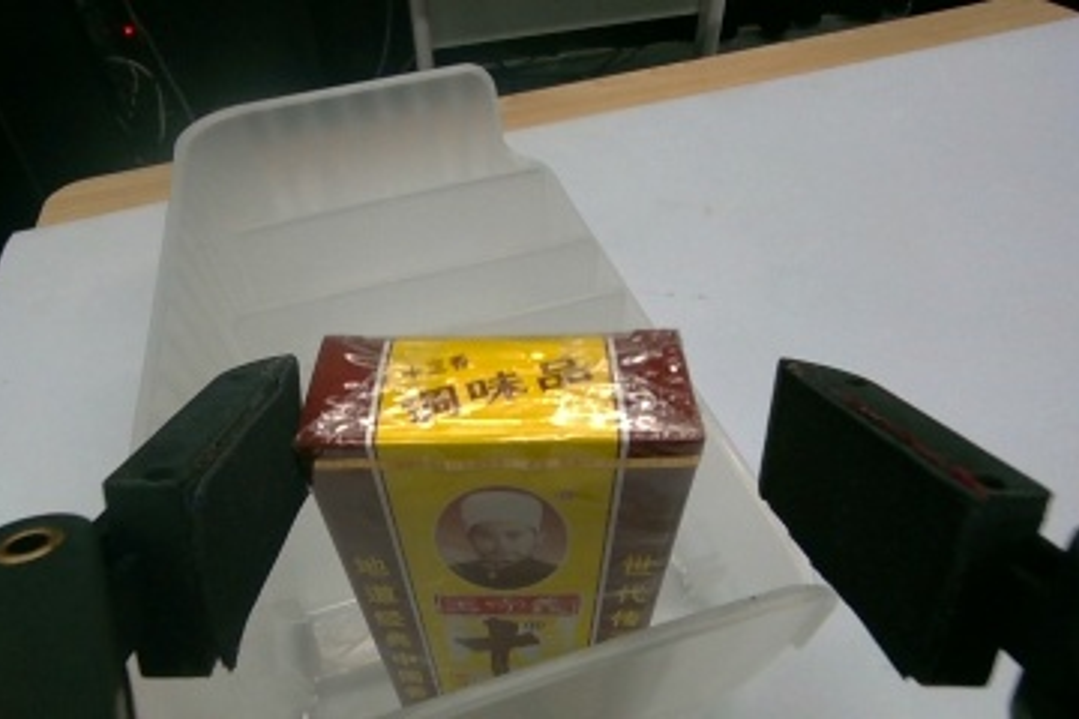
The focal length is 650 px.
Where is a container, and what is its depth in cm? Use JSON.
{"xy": [367, 220], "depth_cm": 25.6}
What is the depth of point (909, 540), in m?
0.072
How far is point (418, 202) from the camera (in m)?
0.258
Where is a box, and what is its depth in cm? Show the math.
Pixel: (499, 447)
Edge pixels: (332, 530), (701, 425)
Apparent size = sqrt((701 - 332)**2 + (530 - 425)**2) = 384 px
Physical size ~ 5.5 cm
Distance = focal length * physical size / apparent size = 650 * 5.5 / 384 = 9.3 cm
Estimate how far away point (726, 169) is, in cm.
36.5
